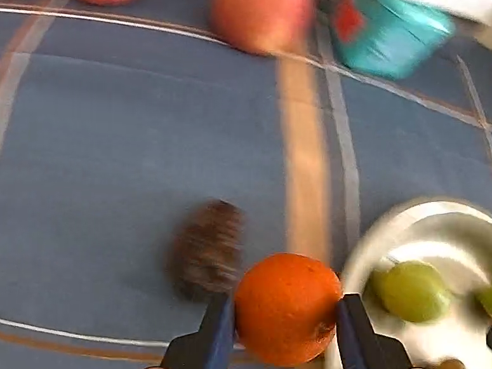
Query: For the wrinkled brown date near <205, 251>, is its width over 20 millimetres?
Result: yes
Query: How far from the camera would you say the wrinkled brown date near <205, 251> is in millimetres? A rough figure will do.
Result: 184 millimetres
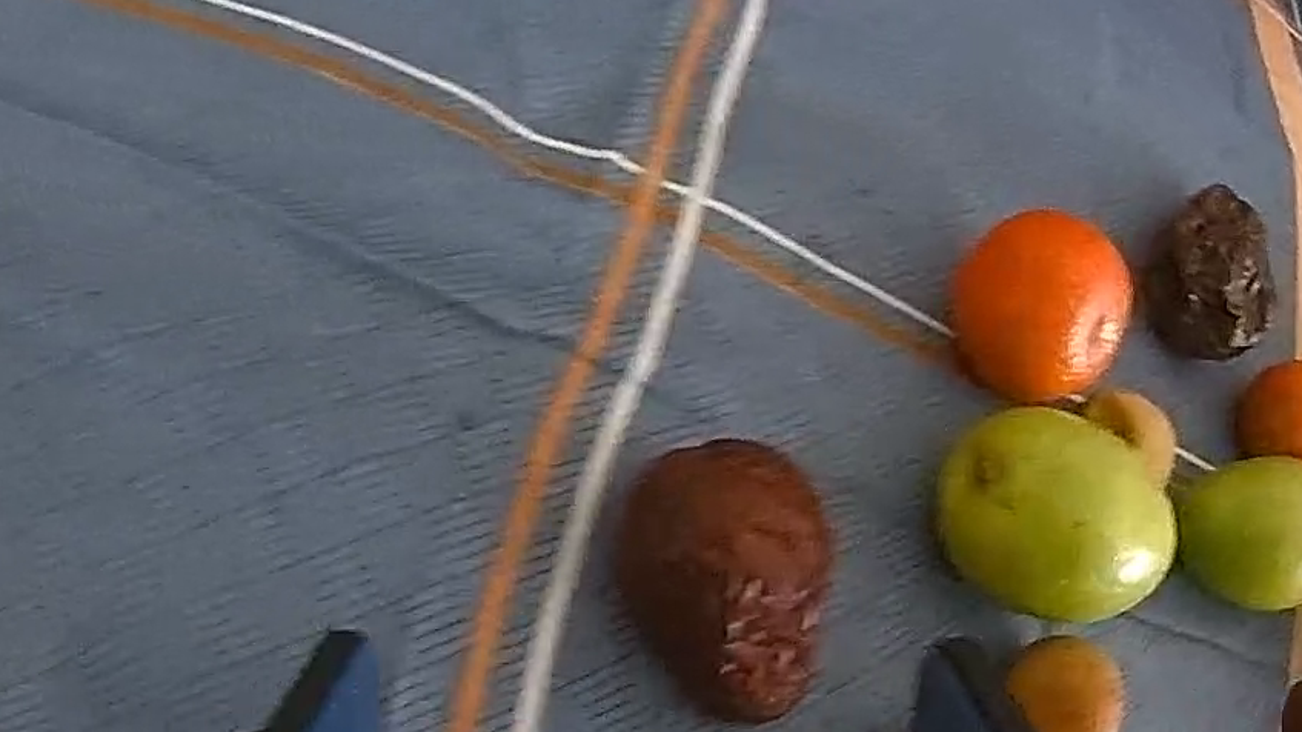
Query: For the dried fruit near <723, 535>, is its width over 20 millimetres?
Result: yes
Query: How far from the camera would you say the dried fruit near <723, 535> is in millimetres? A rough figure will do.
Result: 136 millimetres
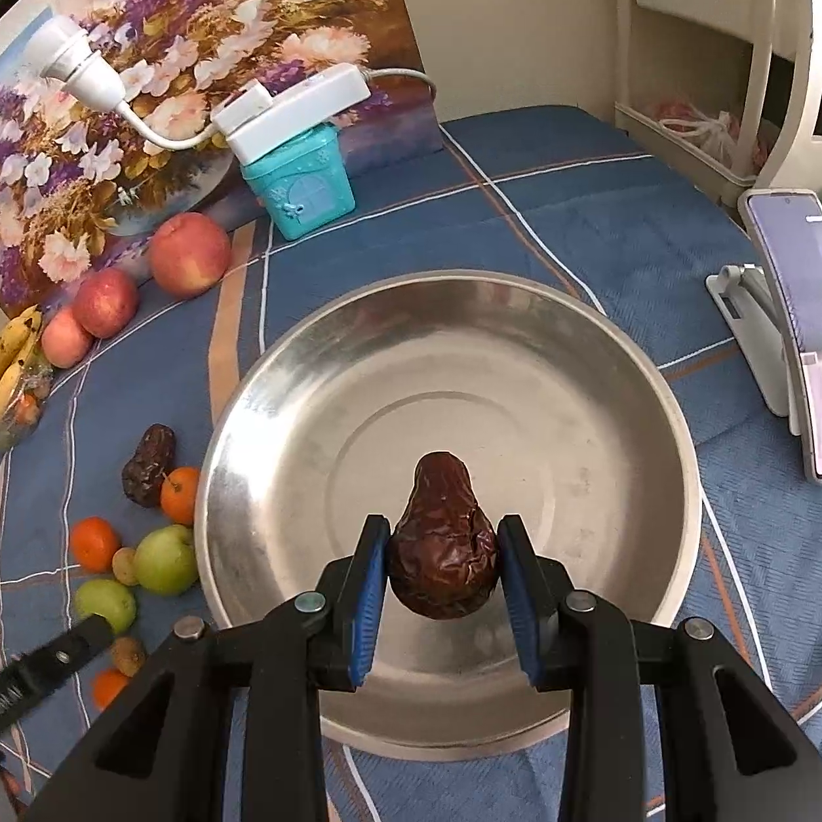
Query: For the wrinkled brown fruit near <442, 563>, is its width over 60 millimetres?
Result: no
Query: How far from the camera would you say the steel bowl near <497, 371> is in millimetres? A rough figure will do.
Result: 211 millimetres
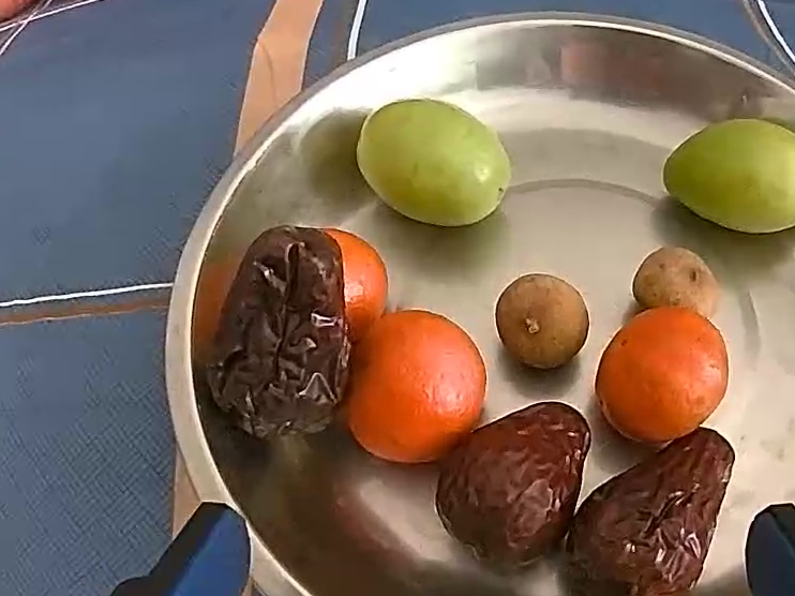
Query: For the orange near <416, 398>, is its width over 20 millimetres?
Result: yes
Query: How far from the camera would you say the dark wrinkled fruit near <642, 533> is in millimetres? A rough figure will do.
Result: 137 millimetres
